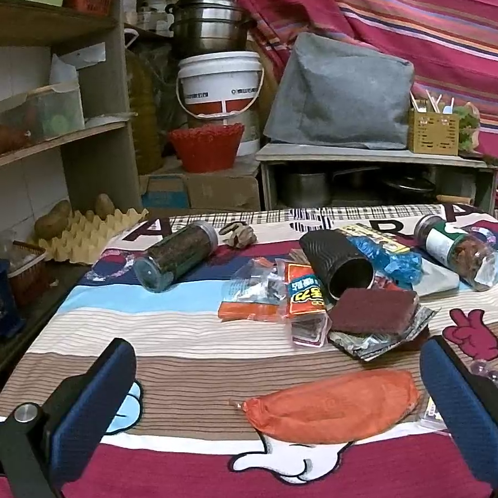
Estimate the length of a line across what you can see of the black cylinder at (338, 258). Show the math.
Real size ≈ 5.2 cm
Edges: (315, 273), (356, 247)
Size in pixels = √((356 - 315)² + (273 - 247)²) = 49 px
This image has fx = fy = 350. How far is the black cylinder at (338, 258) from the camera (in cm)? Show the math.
Distance from the camera = focal length · real size / size in pixels = 350 · 5.2 / 49 = 37.1 cm
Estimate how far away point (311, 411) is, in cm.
25.0
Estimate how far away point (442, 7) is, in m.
1.012
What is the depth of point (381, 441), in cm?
22.2
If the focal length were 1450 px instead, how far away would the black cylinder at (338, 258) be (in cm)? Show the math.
Distance from the camera = focal length · real size / size in pixels = 1450 · 5.2 / 49 = 153.9 cm
